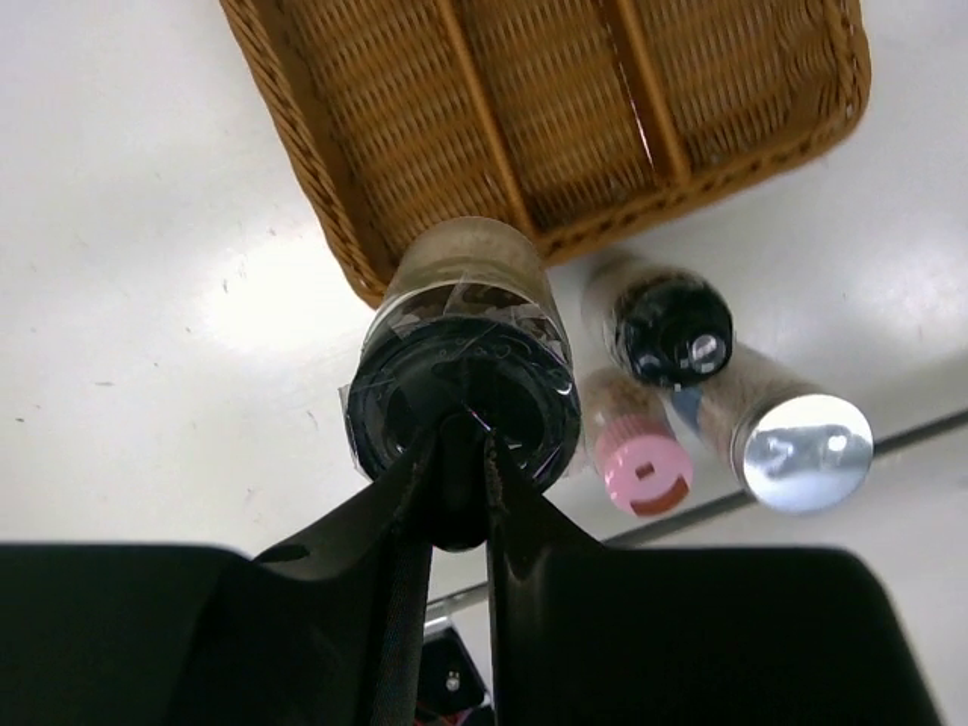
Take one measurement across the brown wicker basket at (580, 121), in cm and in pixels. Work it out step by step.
Physical size ~ 28.1 cm
Edges: (288, 152), (822, 152)
Size in the image = 822 - 288 = 534 px
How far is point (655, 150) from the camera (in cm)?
34.0
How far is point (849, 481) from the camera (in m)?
0.262
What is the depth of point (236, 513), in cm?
43.7
